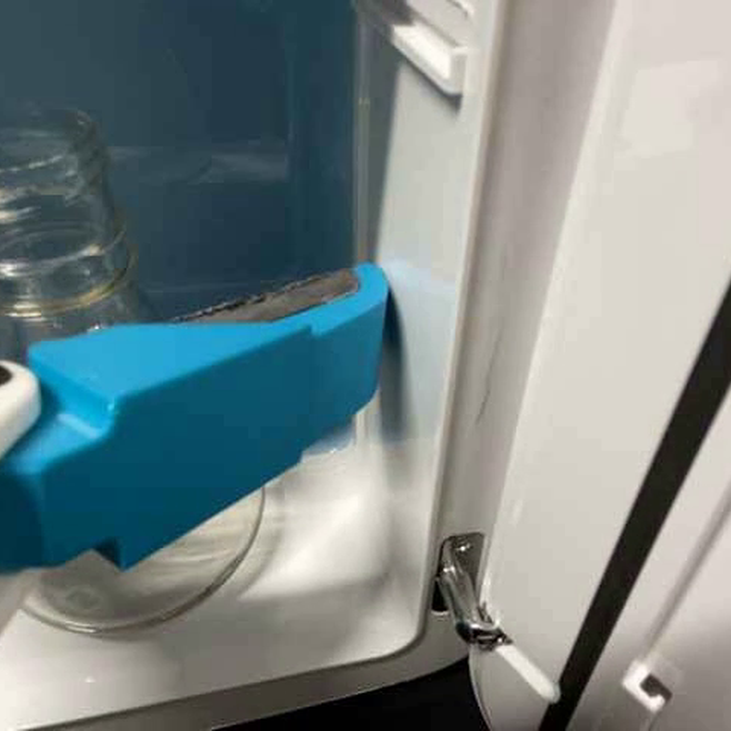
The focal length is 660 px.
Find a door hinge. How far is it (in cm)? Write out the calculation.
Pixel: (459, 564)
Edge pixels: (453, 536), (481, 648)
Size in pixels = √((481 - 453)² + (648 - 536)²) = 115 px
Real size ≈ 2.9 cm
Depth = focal length × real size / size in pixels = 660 × 2.9 / 115 = 16.6 cm
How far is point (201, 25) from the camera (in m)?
0.27
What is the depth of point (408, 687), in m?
0.22
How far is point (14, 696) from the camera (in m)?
0.19
